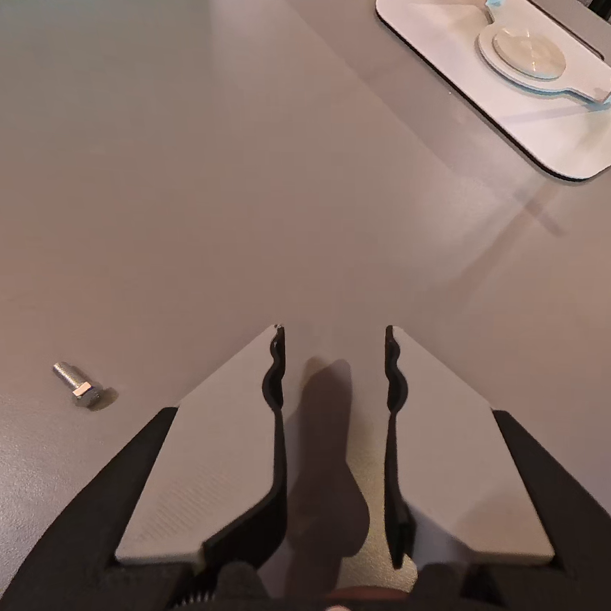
The camera sees pixel <178, 304> at a depth of 0.183 m.
Along the camera's viewing axis, pixel <343, 259> is 0.209 m out.
In camera coordinates, pixel <418, 387> has a depth of 0.097 m.
